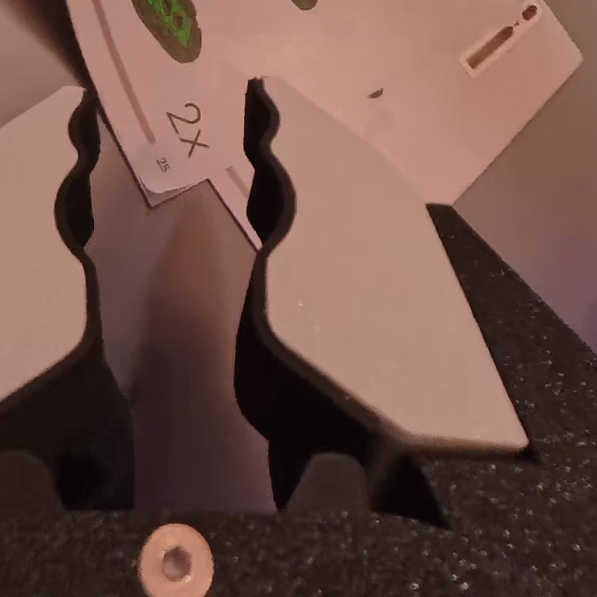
[INFO] distance camera to the spot at pixel (135, 419) (inches): 6
[INFO] nearest pick (the spot at pixel (151, 354), the spot at pixel (523, 262)): spot at pixel (151, 354)
[INFO] measured depth of the spot at pixel (505, 126) (inches): 9
[INFO] camera depth of the spot at pixel (115, 57) (inches): 6
[INFO] the spot at pixel (519, 187) depth estimate (inches): 9
[INFO] lens-to-spot at pixel (475, 269) distance (inches): 4
